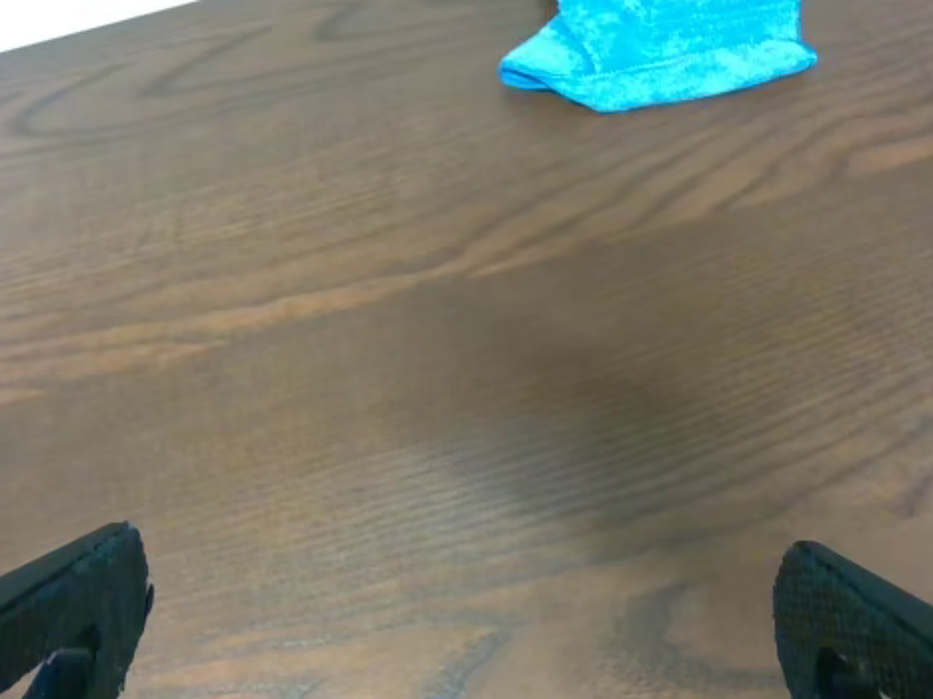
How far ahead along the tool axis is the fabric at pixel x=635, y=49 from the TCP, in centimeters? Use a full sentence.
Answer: Moving straight along its axis, the tool tip reaches the level of the fabric at pixel x=635, y=49 after 38.4 centimeters.
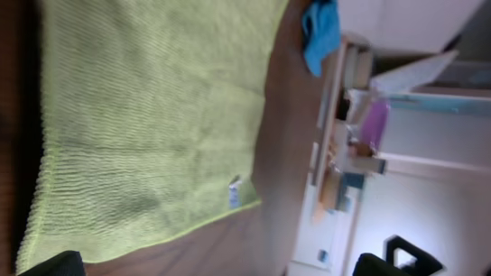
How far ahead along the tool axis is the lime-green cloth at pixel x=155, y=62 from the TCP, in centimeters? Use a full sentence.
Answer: Moving straight along its axis, the tool tip reaches the level of the lime-green cloth at pixel x=155, y=62 after 12.3 centimeters.
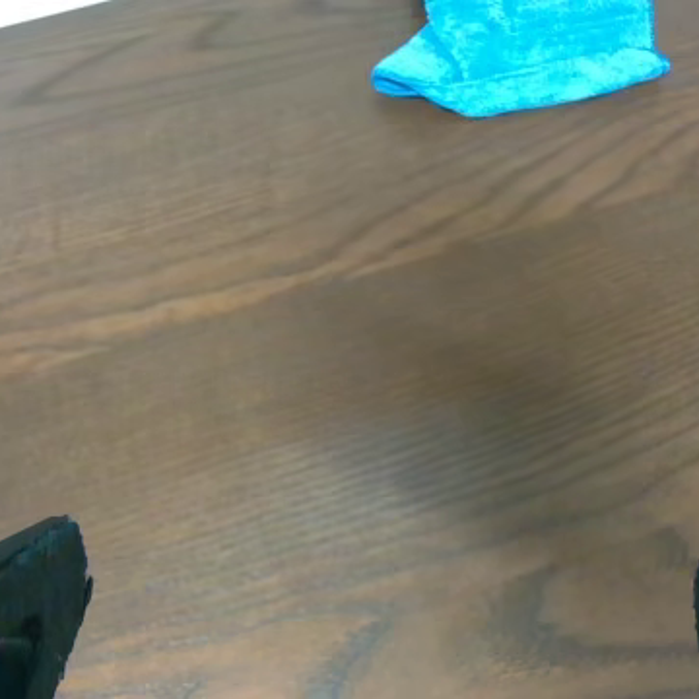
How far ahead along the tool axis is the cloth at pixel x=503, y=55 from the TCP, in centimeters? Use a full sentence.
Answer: Moving straight along its axis, the tool tip reaches the level of the cloth at pixel x=503, y=55 after 39.1 centimeters.
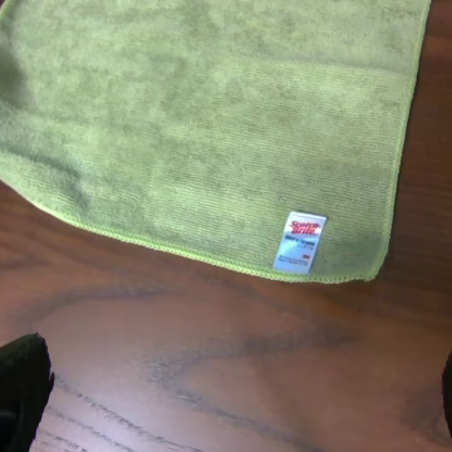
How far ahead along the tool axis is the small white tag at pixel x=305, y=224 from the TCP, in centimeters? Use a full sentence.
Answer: Moving straight along its axis, the tool tip reaches the level of the small white tag at pixel x=305, y=224 after 14.4 centimeters.
